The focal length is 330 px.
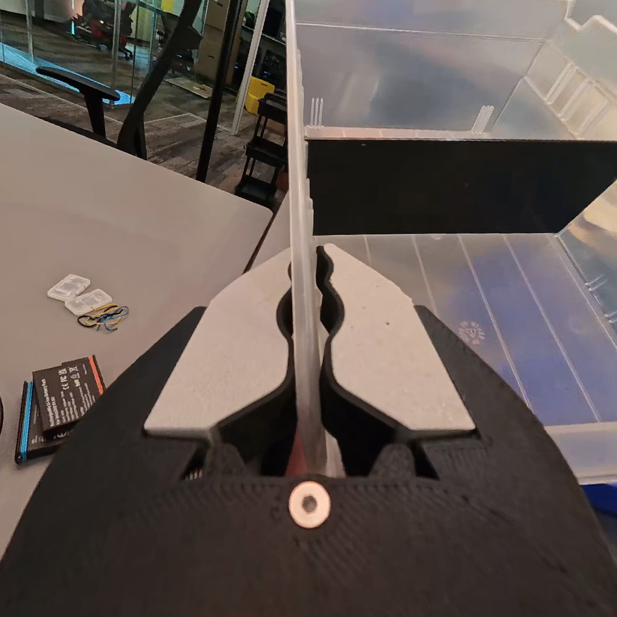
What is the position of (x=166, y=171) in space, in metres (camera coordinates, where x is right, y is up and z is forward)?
(-0.283, 0.280, 0.635)

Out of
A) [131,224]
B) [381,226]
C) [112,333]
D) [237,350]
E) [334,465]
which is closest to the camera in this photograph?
[237,350]

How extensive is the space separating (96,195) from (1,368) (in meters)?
0.322

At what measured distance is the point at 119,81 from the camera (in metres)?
3.664

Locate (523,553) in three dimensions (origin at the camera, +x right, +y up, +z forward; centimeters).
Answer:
(2.9, -3.2, 4.8)

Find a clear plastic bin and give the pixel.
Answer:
(408, 53)

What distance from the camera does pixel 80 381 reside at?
0.255m

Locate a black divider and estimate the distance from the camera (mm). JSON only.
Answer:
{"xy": [472, 185], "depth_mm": 186}

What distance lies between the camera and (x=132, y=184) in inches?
21.57

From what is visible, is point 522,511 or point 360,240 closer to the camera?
point 522,511

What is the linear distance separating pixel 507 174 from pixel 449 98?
13.7 centimetres

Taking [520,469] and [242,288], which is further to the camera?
[242,288]

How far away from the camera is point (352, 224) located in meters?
0.210

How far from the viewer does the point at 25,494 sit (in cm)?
21.5

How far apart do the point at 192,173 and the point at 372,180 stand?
2.592 metres

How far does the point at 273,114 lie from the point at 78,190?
5.727 ft

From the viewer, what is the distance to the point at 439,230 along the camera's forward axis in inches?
8.61

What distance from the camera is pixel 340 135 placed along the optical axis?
0.277 metres

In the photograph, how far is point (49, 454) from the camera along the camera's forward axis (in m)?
0.236
